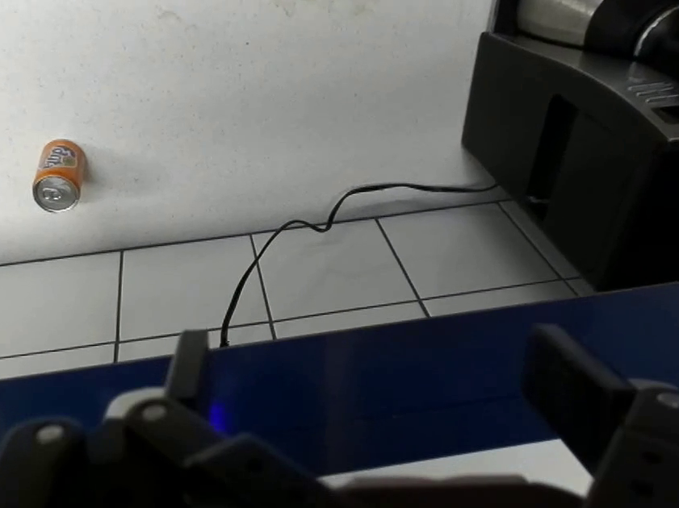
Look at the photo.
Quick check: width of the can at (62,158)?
5.3 cm
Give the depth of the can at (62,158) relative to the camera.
75.3 cm
